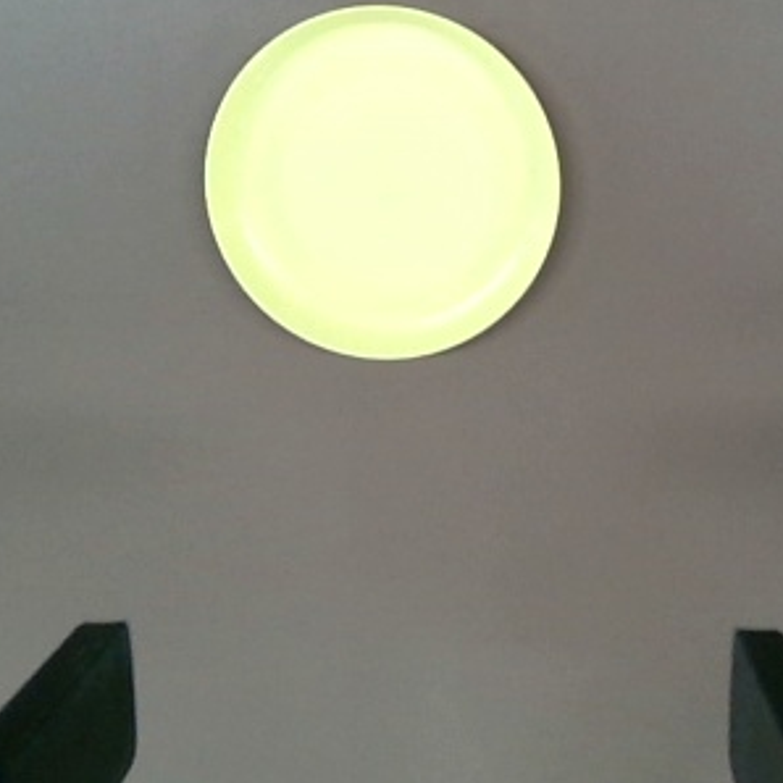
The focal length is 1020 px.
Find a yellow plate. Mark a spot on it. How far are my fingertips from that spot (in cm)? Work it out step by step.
Where the fingertips would meet: pixel (444, 655), depth ≈ 16.4 cm
Yellow plate: pixel (384, 187), depth ≈ 54.1 cm
Forward = object depth - fingertip depth = 54.1 - 16.4 = 37.7 cm
Right of the fingertips ≈ -5.6 cm
Down from the fingertips ≈ -11.1 cm
Straight-line distance = √(forward² + right² + down²) = √(37.7² + (-5.6)² + (-11.1)²) = 39.7 cm
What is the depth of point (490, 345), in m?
0.560
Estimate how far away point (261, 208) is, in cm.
54.2
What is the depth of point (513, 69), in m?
0.516
